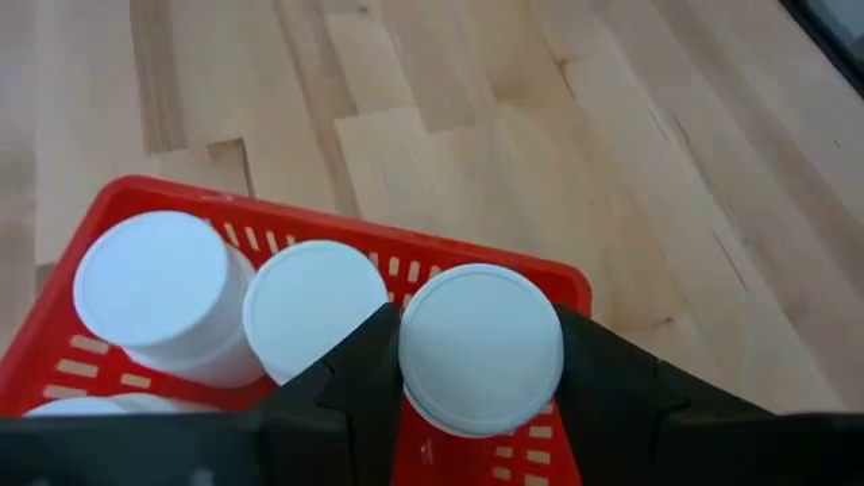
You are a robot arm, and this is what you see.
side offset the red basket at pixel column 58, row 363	11.2 centimetres left
